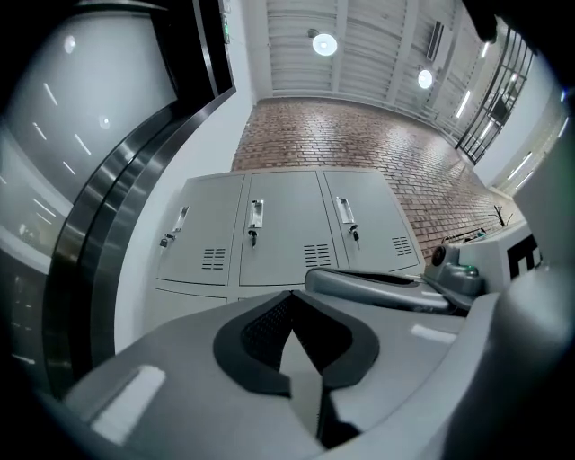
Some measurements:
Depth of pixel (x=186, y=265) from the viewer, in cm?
34.2

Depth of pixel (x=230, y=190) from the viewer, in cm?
48.5

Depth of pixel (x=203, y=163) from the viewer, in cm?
70.9

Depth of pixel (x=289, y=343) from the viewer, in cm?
25.8

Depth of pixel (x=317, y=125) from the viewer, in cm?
167.9

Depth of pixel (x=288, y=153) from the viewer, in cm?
130.4

